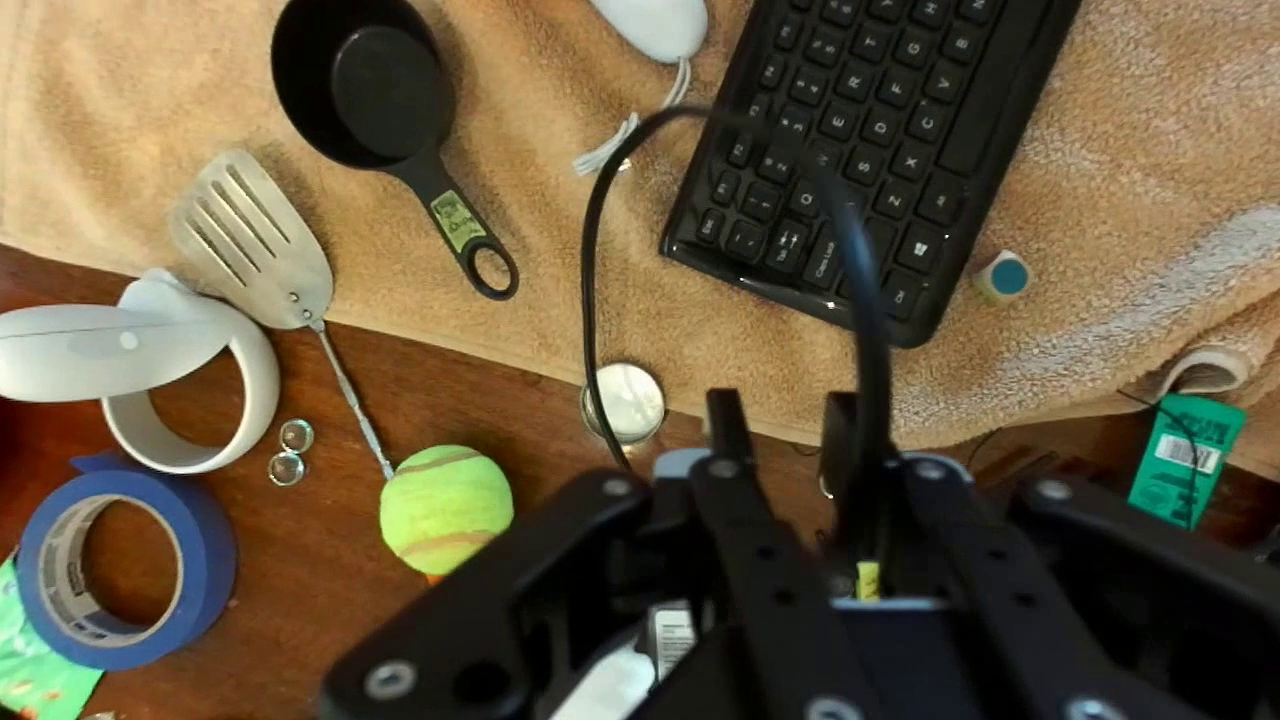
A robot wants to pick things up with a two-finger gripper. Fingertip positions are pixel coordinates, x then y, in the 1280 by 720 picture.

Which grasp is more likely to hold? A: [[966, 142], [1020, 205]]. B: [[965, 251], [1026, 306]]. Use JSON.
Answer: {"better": "B", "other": "misses"}

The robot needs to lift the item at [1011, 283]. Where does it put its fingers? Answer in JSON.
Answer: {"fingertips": [[994, 231], [998, 324]]}

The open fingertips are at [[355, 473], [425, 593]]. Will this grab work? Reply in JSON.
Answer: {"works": false, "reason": "slips"}

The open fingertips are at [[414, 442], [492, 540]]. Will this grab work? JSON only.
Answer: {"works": true}

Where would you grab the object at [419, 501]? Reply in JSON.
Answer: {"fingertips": [[407, 438], [484, 554]]}

